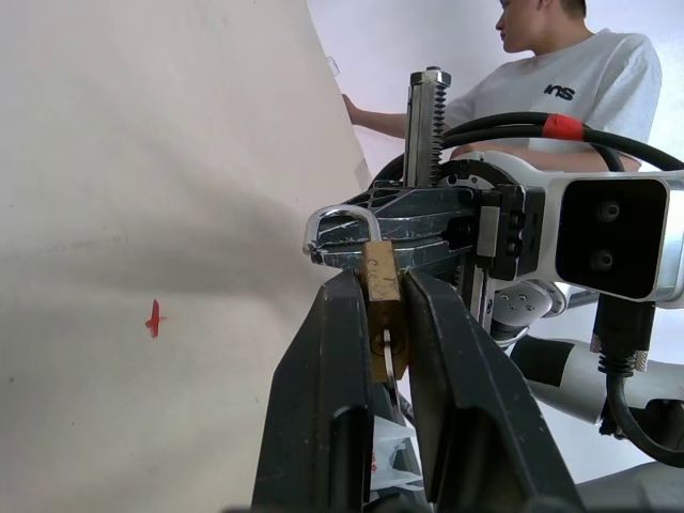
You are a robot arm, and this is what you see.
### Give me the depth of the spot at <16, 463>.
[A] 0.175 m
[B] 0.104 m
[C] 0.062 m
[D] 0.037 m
B

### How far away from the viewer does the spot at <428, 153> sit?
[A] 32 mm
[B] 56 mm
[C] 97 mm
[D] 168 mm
D

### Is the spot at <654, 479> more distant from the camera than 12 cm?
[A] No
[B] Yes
B

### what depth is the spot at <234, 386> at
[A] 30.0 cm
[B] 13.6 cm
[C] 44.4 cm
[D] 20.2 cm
D

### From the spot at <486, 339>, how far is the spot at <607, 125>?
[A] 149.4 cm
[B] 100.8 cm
B

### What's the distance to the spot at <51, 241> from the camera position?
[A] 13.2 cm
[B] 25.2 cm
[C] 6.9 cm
A

